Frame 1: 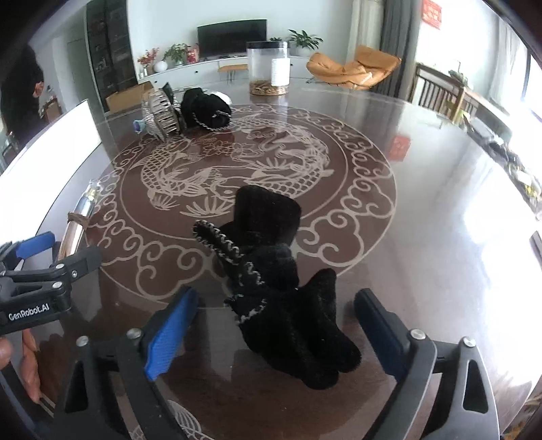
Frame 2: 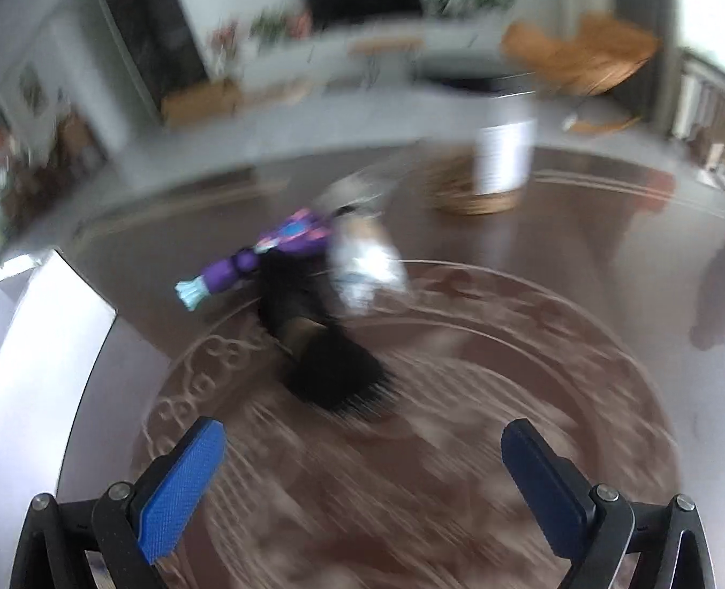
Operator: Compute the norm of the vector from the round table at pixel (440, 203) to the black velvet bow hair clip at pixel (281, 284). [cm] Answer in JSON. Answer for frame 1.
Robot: {"result_cm": 18.0}
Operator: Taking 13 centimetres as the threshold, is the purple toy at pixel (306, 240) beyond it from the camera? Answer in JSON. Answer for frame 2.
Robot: {"result": true}
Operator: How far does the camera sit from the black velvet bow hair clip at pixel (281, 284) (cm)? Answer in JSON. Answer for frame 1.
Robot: {"result_cm": 7.9}
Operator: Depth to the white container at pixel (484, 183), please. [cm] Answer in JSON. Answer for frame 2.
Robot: {"result_cm": 18.5}
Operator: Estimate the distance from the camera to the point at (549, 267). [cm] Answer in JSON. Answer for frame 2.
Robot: {"result_cm": 17.4}
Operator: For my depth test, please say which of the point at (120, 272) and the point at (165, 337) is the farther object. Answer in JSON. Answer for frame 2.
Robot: {"result": "point at (120, 272)"}
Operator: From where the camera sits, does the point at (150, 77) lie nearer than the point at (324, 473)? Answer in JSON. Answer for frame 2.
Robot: {"result": false}
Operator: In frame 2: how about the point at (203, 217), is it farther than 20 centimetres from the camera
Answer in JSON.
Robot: {"result": true}
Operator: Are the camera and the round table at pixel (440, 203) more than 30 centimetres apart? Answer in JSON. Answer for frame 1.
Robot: {"result": false}
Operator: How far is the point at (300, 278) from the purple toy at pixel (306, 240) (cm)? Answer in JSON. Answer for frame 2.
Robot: {"result_cm": 3.0}
